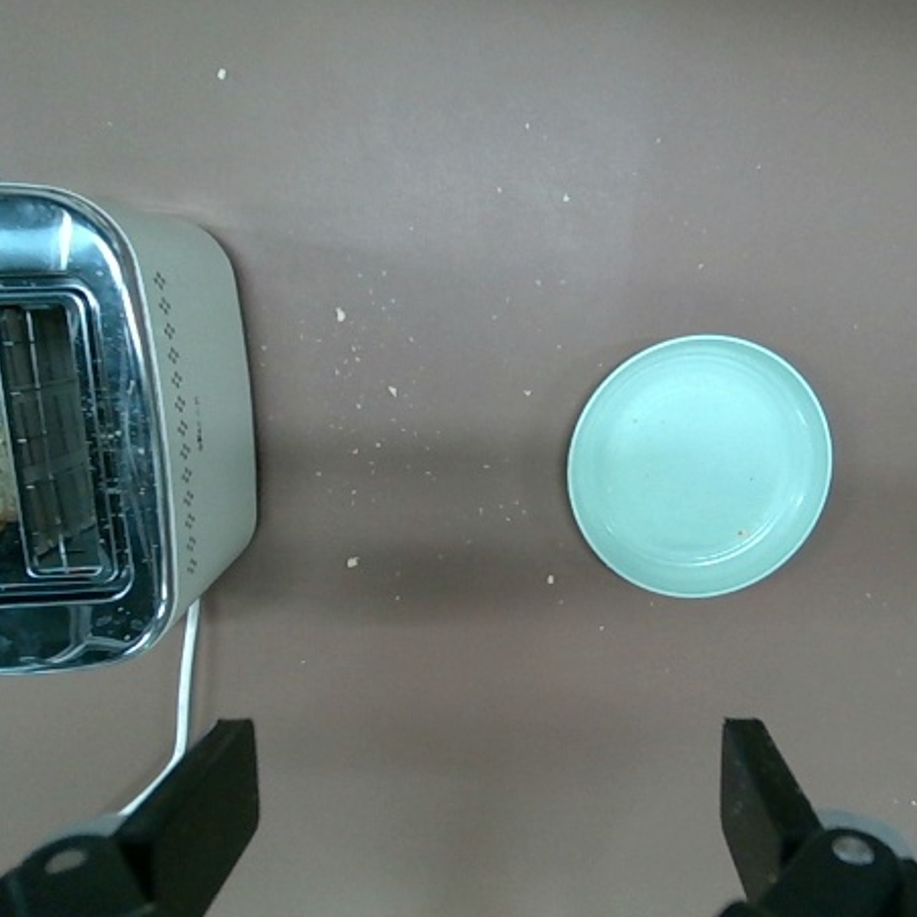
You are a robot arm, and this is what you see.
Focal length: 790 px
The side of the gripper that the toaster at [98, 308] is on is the left.
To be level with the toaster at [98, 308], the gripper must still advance 225 mm.
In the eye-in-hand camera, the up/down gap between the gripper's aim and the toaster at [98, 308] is 106 mm up.
